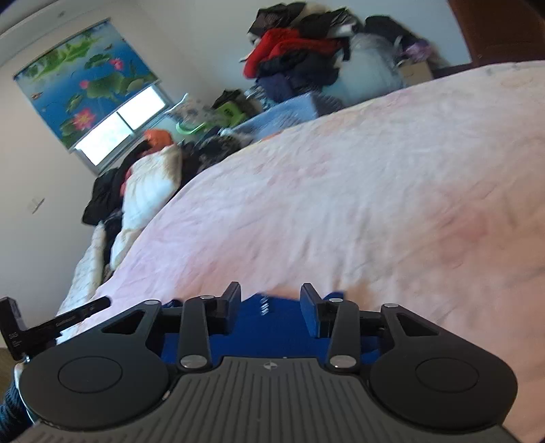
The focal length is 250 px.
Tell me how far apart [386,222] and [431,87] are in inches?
13.11

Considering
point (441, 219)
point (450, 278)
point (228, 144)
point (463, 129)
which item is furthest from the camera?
point (228, 144)

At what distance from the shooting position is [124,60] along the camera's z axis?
190.2 cm

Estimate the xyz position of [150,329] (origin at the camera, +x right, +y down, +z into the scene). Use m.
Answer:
(-0.037, 0.032, 0.069)

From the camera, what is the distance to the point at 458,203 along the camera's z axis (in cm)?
19.3

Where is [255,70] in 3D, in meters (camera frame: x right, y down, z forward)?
(-0.102, -1.157, 1.595)

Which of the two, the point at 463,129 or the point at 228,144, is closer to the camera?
the point at 463,129

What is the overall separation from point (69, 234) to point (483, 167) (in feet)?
8.049

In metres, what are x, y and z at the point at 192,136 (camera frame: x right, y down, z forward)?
(-0.699, -0.844, 2.135)

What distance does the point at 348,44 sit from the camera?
52.47 inches

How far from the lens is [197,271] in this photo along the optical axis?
400 mm

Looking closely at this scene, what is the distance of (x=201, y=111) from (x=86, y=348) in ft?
8.273

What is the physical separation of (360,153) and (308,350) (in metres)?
0.285

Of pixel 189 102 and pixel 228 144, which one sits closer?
pixel 228 144

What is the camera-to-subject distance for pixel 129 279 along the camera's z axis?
565 mm

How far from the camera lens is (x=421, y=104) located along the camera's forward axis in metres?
0.334

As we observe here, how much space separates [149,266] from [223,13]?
250.9 cm

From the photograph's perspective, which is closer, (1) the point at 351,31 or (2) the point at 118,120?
(1) the point at 351,31

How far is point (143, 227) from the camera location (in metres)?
0.859

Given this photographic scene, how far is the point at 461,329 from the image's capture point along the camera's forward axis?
0.423 feet

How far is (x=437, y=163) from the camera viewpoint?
0.241 metres

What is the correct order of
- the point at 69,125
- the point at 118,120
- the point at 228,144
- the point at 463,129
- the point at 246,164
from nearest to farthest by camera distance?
the point at 463,129 → the point at 246,164 → the point at 228,144 → the point at 69,125 → the point at 118,120

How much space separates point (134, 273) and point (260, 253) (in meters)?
0.419
